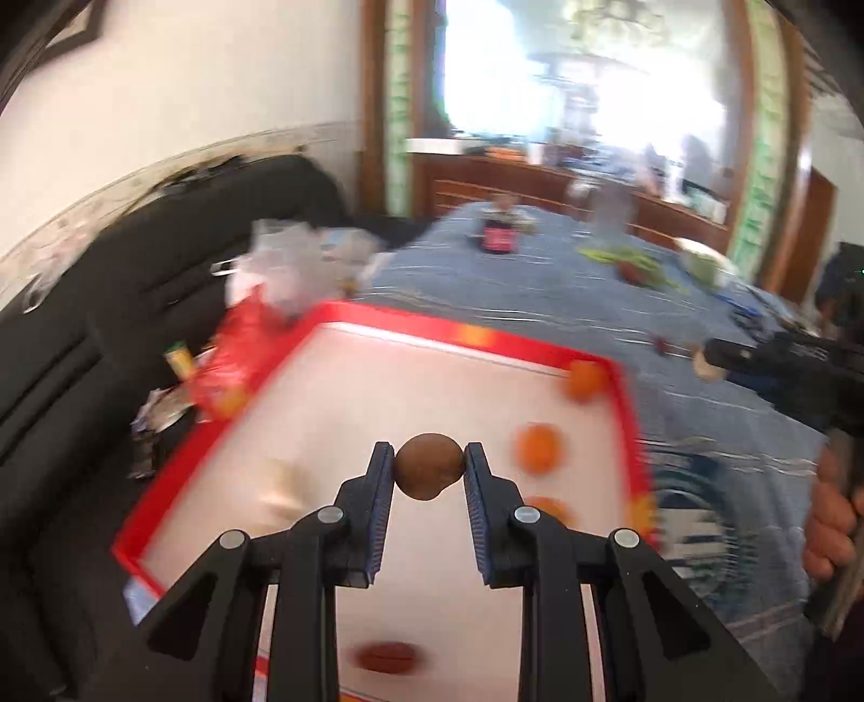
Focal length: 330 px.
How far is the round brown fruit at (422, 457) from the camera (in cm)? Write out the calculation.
Actual span ≈ 2.1 cm
Endpoints: (409, 440), (445, 488)
Span in pixels = √((445 − 409)² + (488 − 440)²) = 60 px
Distance from the camera = focal length × actual span / span in pixels = 330 × 2.1 / 60 = 11.6 cm
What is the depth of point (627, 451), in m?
0.192
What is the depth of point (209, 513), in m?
0.147
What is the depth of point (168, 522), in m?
0.131
